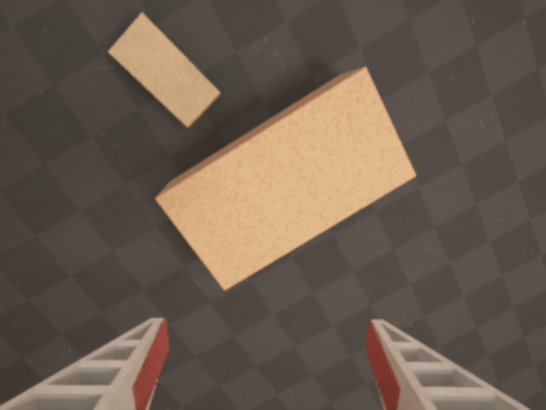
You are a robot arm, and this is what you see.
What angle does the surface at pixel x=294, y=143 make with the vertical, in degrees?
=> 90
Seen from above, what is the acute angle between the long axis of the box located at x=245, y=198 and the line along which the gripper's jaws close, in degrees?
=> 32
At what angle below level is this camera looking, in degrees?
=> 73
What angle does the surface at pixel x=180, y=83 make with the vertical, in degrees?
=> 90
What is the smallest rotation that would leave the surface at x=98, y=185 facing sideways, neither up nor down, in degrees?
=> 90
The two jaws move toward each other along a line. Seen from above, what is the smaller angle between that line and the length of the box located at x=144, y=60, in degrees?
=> 45
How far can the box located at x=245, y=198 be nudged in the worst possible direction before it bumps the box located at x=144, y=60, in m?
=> 0.030
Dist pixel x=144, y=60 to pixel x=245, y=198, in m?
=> 0.127
